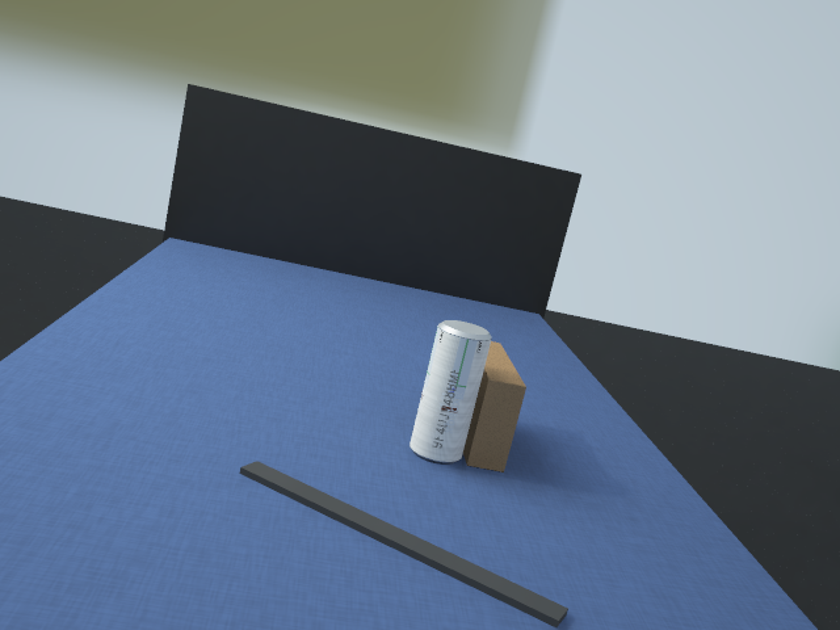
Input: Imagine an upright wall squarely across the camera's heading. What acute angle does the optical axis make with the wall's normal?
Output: 13 degrees.
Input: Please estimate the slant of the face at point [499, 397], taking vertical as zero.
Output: 0 degrees.
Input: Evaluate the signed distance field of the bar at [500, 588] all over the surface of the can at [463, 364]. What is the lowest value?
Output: 0.150 m.
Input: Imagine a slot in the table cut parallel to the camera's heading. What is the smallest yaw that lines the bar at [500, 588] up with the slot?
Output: 64 degrees.
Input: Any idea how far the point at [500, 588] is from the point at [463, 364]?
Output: 0.242 m.
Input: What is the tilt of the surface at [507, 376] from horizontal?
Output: 1 degree.
